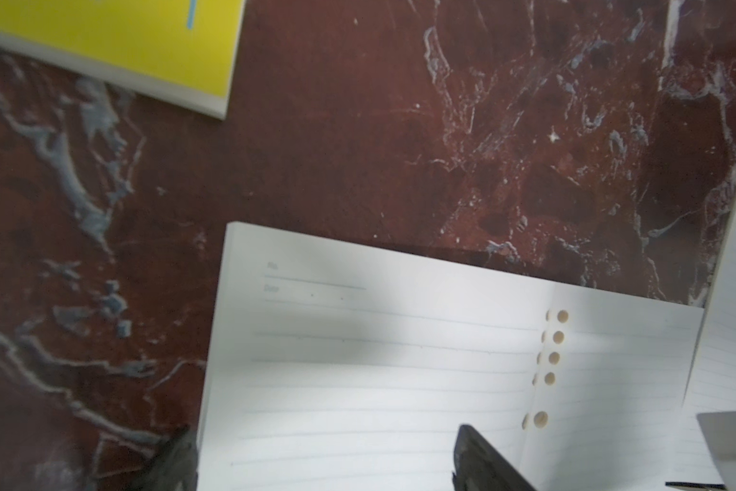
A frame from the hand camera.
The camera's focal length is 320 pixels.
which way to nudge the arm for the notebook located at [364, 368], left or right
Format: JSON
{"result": "right"}
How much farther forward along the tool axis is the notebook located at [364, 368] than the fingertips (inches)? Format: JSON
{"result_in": 1.0}
